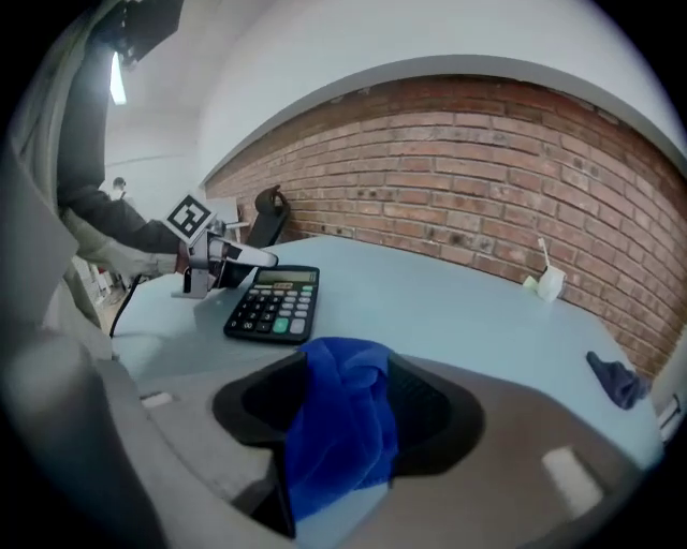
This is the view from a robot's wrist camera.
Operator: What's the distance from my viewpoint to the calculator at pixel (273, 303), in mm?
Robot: 233 mm
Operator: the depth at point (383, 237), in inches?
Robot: 25.7 in
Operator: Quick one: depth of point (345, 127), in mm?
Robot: 583 mm
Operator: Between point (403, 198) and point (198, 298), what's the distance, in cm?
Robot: 65.4 cm
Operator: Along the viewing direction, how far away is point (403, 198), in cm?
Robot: 55.7 cm
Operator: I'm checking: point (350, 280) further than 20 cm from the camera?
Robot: yes
